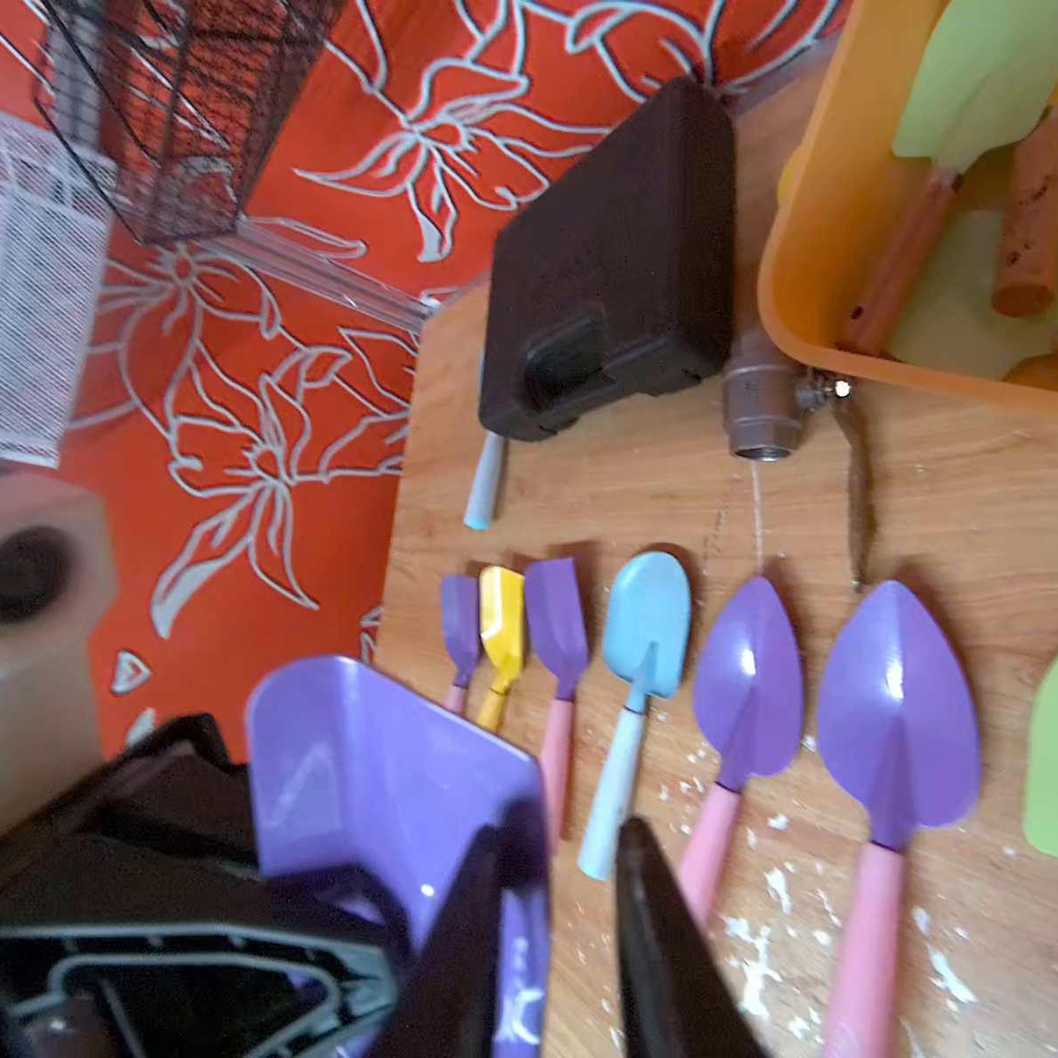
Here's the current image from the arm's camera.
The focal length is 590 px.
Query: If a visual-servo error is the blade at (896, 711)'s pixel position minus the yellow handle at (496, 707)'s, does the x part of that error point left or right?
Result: right
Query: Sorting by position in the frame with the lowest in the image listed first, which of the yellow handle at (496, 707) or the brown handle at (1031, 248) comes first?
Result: the yellow handle
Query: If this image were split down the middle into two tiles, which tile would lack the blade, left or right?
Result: left
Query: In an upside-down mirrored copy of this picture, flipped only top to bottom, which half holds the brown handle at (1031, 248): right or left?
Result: right
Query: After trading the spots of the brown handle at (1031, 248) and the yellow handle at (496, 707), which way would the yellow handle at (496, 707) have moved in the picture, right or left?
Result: right
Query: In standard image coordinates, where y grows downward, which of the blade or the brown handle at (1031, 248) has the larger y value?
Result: the blade
